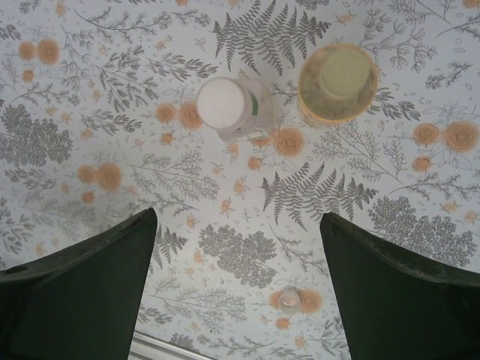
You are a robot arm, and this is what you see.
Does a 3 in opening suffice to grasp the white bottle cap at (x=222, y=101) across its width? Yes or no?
Yes
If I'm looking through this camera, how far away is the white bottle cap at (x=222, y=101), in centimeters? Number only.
21.4
